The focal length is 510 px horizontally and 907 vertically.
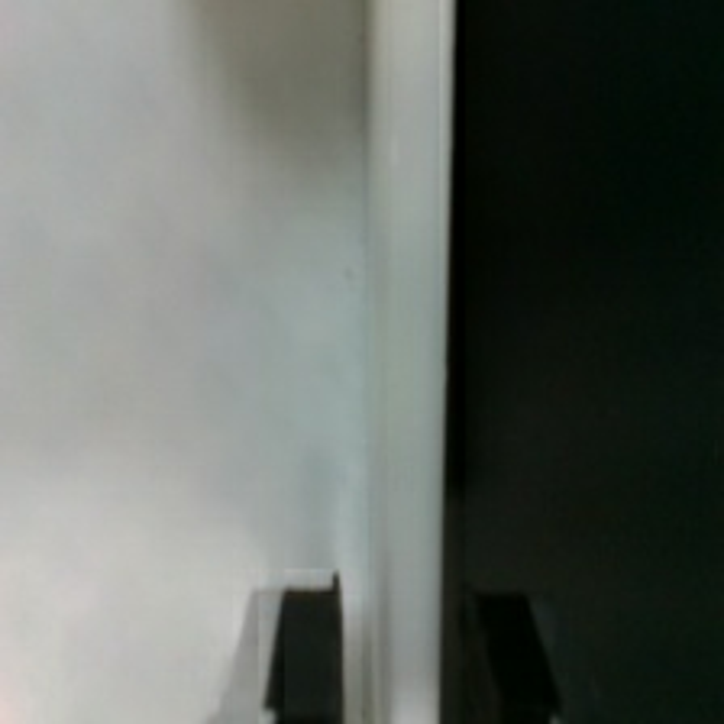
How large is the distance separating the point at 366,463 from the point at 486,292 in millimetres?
28

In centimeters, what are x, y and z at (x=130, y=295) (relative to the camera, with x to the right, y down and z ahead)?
(-3.9, -0.6, 8.4)

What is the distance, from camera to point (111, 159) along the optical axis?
0.261 feet

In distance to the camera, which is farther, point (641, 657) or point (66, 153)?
point (641, 657)

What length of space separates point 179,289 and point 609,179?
0.249 feet

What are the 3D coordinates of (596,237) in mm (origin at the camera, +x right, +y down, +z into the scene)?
(42, -12, 94)

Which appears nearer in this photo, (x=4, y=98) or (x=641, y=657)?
(x=4, y=98)

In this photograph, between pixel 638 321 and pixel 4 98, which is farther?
pixel 638 321

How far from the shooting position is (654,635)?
113mm

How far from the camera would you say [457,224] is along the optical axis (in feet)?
0.286

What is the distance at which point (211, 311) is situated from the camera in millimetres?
86

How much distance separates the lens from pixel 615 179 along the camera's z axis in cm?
9.2

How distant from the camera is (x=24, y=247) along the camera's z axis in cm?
8.0

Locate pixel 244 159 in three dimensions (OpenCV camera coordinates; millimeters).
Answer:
(-20, -18, 82)

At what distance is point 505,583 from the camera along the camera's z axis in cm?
10.5

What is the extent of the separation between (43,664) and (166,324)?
0.144ft

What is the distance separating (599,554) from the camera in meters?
0.107

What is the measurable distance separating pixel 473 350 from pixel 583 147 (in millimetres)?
28

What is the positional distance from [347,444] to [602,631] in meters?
0.062

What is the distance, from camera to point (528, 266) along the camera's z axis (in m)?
0.093

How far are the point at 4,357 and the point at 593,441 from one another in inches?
4.15
